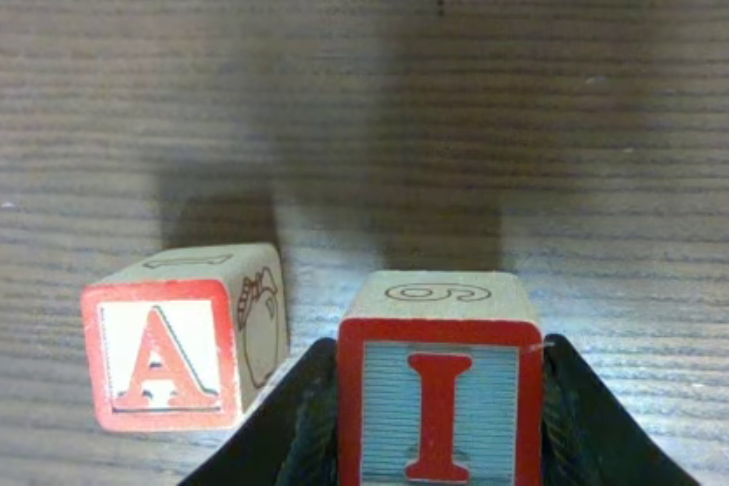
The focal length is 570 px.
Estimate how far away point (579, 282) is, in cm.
13.3
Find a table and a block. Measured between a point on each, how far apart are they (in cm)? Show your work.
Table: pixel (703, 119), depth ≈ 12.7 cm
Block: pixel (165, 355), depth ≈ 10.9 cm
Offset across the image ≈ 12.2 cm
Depth offset = 12.7 − 10.9 = 1.8 cm
Straight-line distance = √(offset across the image² + depth offset²) = √(12.2² + 1.8²) = 12.3 cm
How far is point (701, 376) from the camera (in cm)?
13.4
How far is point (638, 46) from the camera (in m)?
0.127
